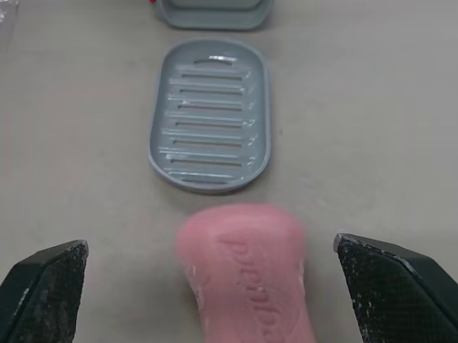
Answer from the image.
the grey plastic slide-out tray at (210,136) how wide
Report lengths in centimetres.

5.8

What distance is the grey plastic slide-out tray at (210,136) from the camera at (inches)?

7.0

